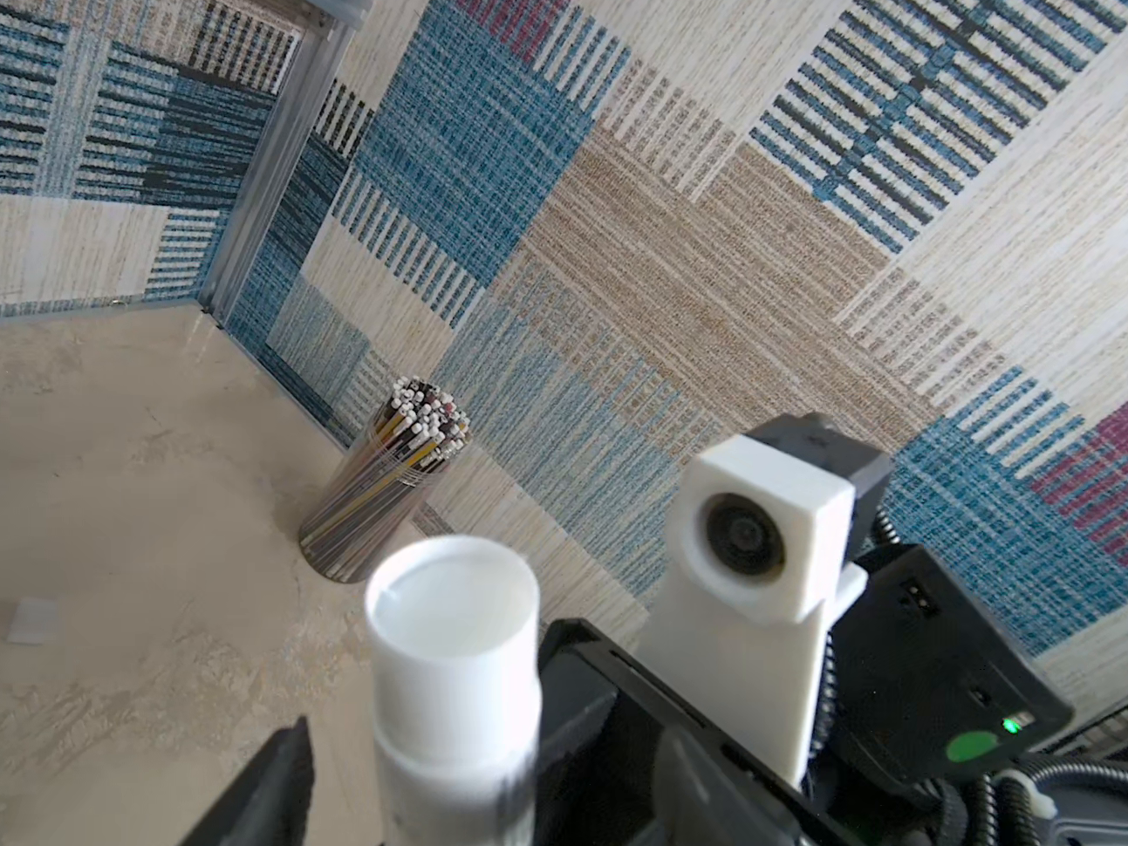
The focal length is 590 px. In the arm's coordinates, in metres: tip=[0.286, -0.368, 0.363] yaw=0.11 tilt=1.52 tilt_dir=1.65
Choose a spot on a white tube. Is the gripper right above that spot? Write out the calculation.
White tube: pixel (474, 692)
Going straight down, the gripper lands at: (473, 765)
Error right in the picture ≈ -0.014 m
Error up in the picture ≈ -0.006 m (measured parallel to the ground, though from here the point appears above the landing spot)
Picture right, in the arm's axes = (cos(yaw), sin(yaw)) = (cos(0.11), sin(0.11)) = (0.994, 0.110)
Picture up, in the arm's axes = (-sin(yaw), cos(yaw)) = (-0.110, 0.994)
Move = error right · picture right + error up · picture up = -0.014 · (0.994, 0.110) + (-0.006) · (-0.110, 0.994) = (-0.013, -0.008) m
New position = tip + move = (0.286, -0.368) + (-0.013, -0.008) = (0.273, -0.376) m
Length of the move = √((-0.013)² + (-0.008)²) = 0.015 m
Lined up (within 0.02 m)? 0.015 < 0.02, so yes
